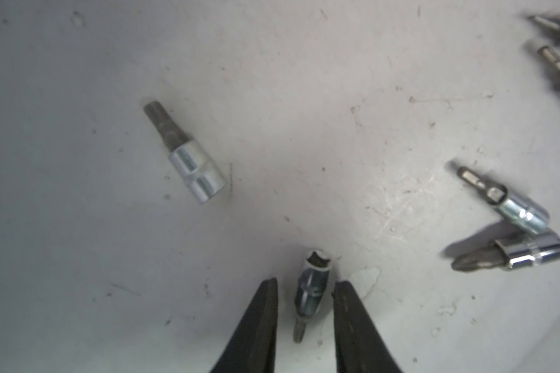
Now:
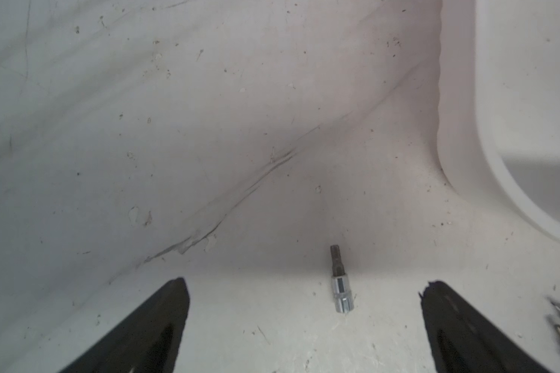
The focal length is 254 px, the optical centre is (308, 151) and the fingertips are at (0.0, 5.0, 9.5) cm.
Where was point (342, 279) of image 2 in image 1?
[184, 150]
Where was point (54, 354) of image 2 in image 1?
out of view
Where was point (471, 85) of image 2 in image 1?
out of view
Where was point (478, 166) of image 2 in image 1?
out of view
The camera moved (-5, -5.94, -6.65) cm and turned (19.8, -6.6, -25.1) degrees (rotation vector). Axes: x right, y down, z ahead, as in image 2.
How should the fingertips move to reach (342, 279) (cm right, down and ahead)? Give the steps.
In image 1: (184, 150)
Lens distortion: small
Without the rotation = (184, 150) rotated by (-19.8, 6.6, 25.1) degrees = (208, 189)
Shift in x = 208 - 342 = -134 px
Pixels from centre = 208 - 308 = -100 px
Depth = (focal length * move right - pixels from centre * move ahead) / shift = (254 * (-5) - (-100) * (-6.65)) / (-134) = (-1270 - 665) / (-134) = -1935 / (-134) = 14.4 cm
Right of the camera ~ 1.9 cm
Down from the camera ~ 6.9 cm
From the fingertips = (right, down, depth) - fingertips = (1.9, 6.9, 14.4) - (0.0, 5.0, 9.5) = (1.9, 1.9, 4.9) cm
Between the fingers? no
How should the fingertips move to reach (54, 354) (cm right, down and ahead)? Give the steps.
In image 1: out of view, so can't triangulate
Depth ~ 15.8 cm
Right of the camera ~ -15.9 cm
Down from the camera ~ 11.9 cm
From the fingertips = (right, down, depth) - fingertips = (-15.9, 11.9, 15.8) - (0.0, 5.0, 9.5) = (-15.9, 6.9, 6.3) cm
Between the fingers? no
